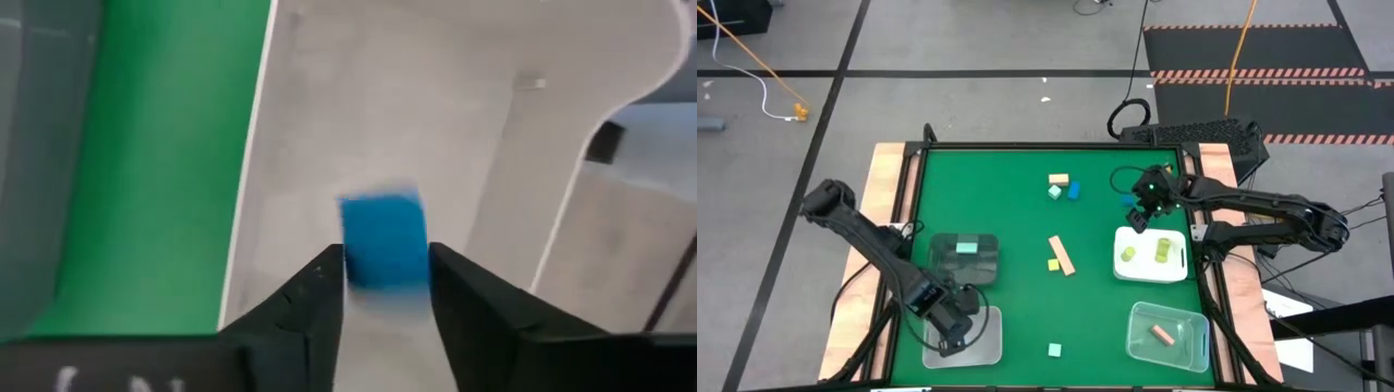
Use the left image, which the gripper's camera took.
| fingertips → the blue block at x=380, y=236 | 17 mm |
